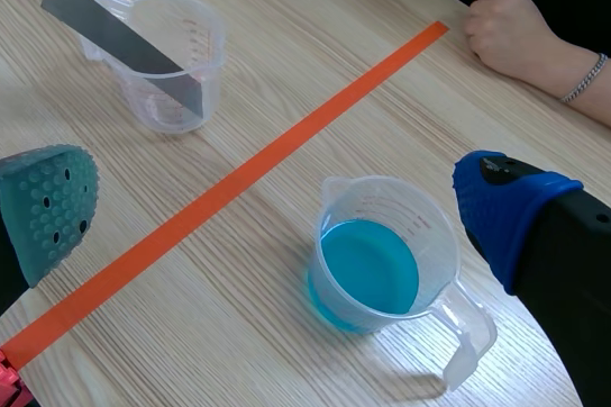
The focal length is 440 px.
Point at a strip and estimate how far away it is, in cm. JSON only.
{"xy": [88, 297], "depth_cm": 30.2}
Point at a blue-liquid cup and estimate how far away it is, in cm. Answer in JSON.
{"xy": [384, 265], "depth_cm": 33.2}
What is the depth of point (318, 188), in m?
0.384
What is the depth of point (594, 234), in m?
0.072
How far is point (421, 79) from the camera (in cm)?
48.5
